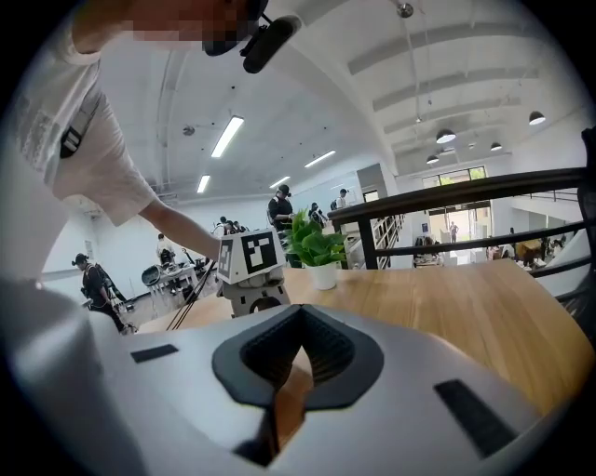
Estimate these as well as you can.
closer one (point column 210, row 191, point column 215, row 129): Point column 215, row 129
closer one (point column 200, row 302, point column 311, row 127): Point column 200, row 302
closer one (point column 386, row 121, point column 275, row 175): Point column 386, row 121
camera depth of point column 286, row 131: 356 cm
line length point column 275, row 175 to point column 386, row 121: 518 cm
distance between point column 200, row 302 and point column 215, row 129: 387 cm
